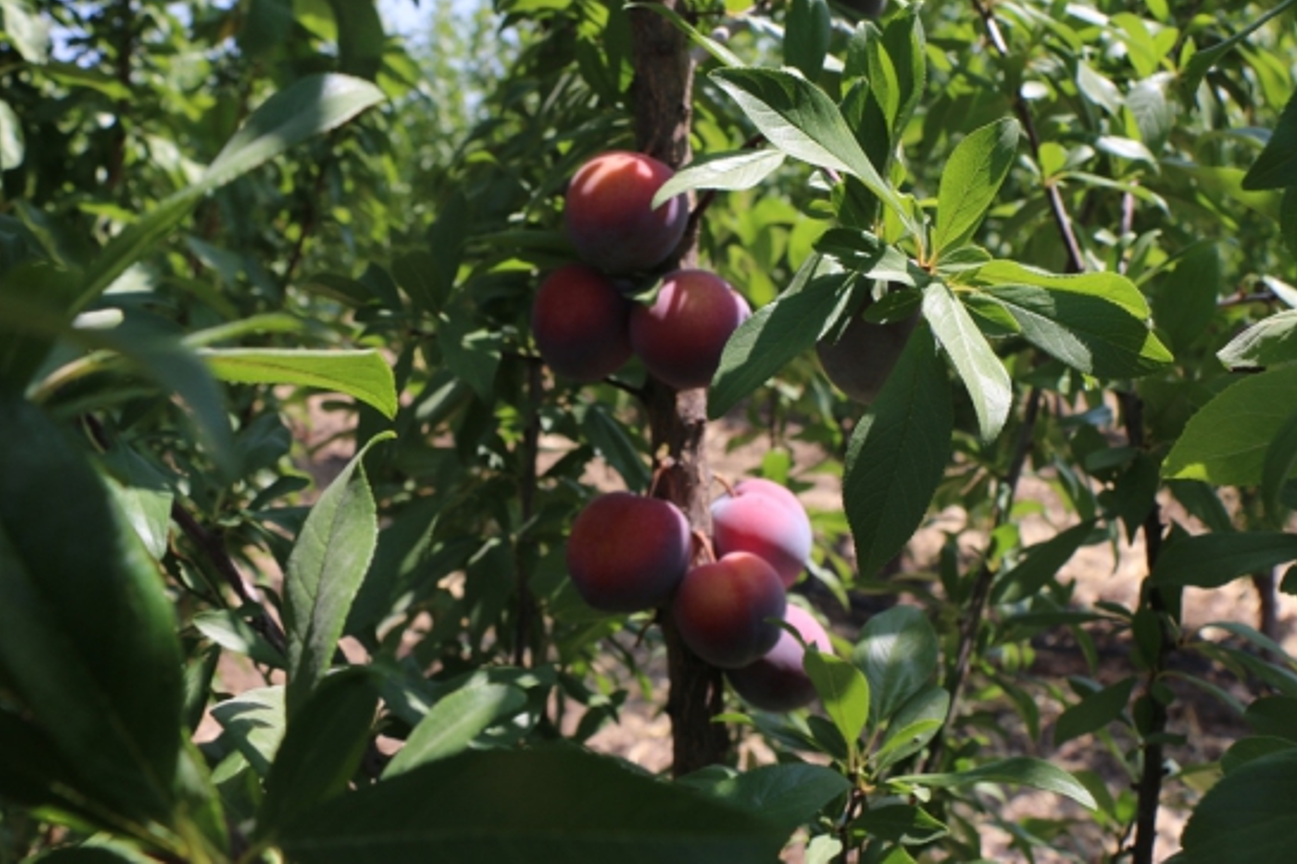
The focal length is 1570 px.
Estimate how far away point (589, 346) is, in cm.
68.7
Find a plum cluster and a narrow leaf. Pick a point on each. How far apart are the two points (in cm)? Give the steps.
Plum cluster: pixel (712, 586), depth ≈ 67.8 cm
Narrow leaf: pixel (327, 574), depth ≈ 41.6 cm
Gap in the image plane ≈ 11.8 cm
Depth gap = 67.8 − 41.6 = 26.2 cm
Total distance = √(gap in the image plane² + depth gap²) = √(11.8² + 26.2²) = 28.7 cm
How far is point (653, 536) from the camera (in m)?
0.683
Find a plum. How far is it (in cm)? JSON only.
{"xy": [629, 551], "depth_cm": 67.9}
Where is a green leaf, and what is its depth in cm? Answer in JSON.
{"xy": [234, 163], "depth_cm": 38.1}
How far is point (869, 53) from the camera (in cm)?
52.0
